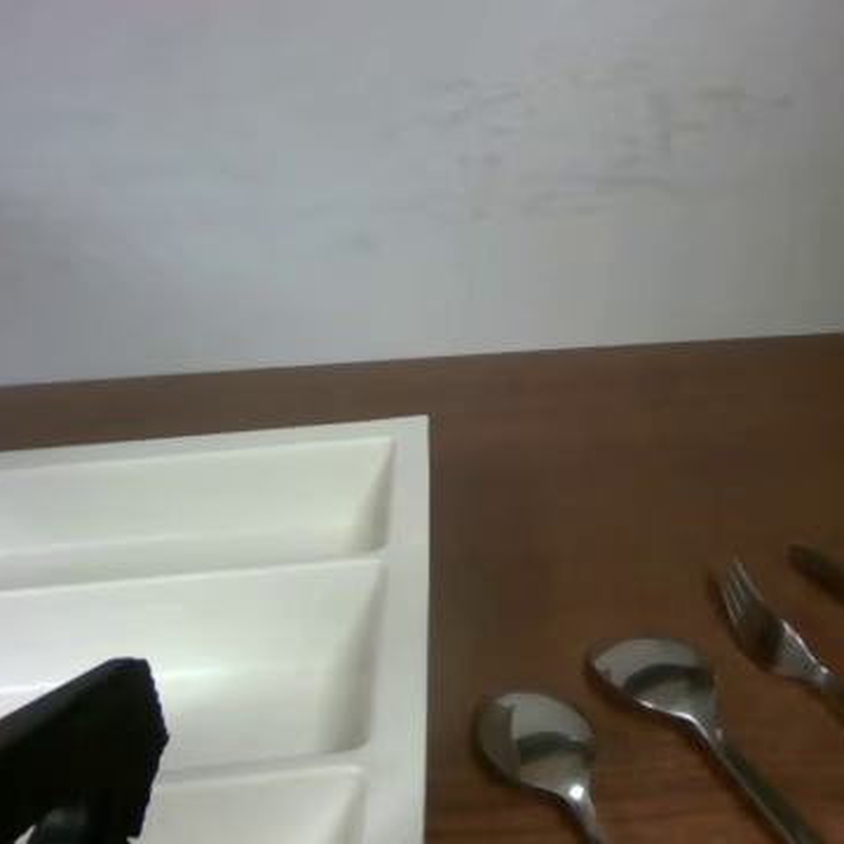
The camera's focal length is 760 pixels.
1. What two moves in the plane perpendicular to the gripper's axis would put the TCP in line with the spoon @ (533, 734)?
Right 0.7 centimeters, down 16.2 centimeters
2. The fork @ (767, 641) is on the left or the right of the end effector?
Right
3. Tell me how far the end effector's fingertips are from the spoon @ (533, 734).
21.8 centimeters
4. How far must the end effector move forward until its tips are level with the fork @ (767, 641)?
18.9 centimeters
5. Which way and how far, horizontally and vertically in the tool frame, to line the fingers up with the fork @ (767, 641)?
Right 10.9 centimeters, down 15.3 centimeters
